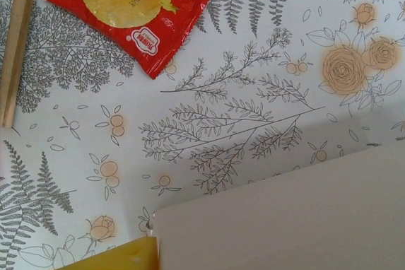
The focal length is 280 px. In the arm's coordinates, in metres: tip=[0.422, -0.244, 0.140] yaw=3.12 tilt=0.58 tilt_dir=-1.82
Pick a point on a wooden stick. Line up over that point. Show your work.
Wooden stick: at (14, 48)
Spot straight below the gripper: (164, 210)
Error right in the picture ~ -0.107 m
Error up in the picture ~ 0.117 m
Picture right, in the arm's axes = (cos(yaw), sin(yaw)) = (cos(3.12), sin(3.12)) = (-1.000, 0.022)
Picture up, in the arm's axes = (-sin(yaw), cos(yaw)) = (-0.022, -1.000)
Move = error right * picture right + error up * picture up = -0.107 * (-1.000, 0.022) + 0.117 * (-0.022, -1.000) = (0.104, -0.119) m
New position = tip + move = (0.422, -0.244) + (0.104, -0.119) = (0.526, -0.363) m
Distance to move = sqrt(0.104**2 + (-0.119)**2) = 0.158 m
Lined up before moving (within 0.02 m)? 0.158 >= 0.02, so no
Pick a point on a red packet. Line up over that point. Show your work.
Red packet: at (131, 14)
Spot straight below the gripper: (164, 210)
Error right in the picture ~ -0.025 m
Error up in the picture ~ 0.143 m
Picture right, in the arm's axes = (cos(yaw), sin(yaw)) = (cos(3.12), sin(3.12)) = (-1.000, 0.022)
Picture up, in the arm's axes = (-sin(yaw), cos(yaw)) = (-0.022, -1.000)
Move = error right * picture right + error up * picture up = -0.025 * (-1.000, 0.022) + 0.143 * (-0.022, -1.000) = (0.022, -0.144) m
New position = tip + move = (0.422, -0.244) + (0.022, -0.144) = (0.444, -0.388) m
Distance to move = sqrt(0.022**2 + (-0.144)**2) = 0.146 m
Lined up before moving (within 0.02 m)? 0.146 >= 0.02, so no
